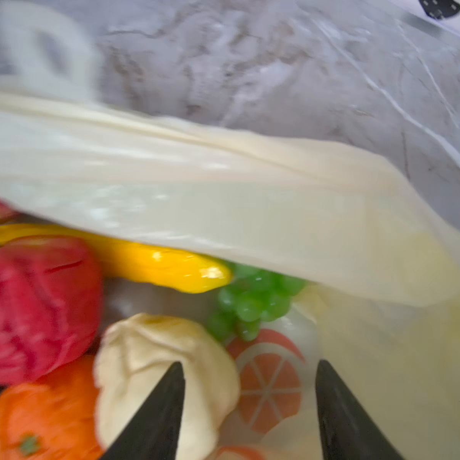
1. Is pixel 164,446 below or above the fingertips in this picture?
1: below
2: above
1
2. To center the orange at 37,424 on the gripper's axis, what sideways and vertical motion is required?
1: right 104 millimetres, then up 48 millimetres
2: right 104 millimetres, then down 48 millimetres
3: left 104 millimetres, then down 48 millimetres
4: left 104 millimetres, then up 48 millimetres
3
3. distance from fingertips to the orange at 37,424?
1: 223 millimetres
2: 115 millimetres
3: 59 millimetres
2
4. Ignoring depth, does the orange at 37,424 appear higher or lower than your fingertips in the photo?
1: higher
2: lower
2
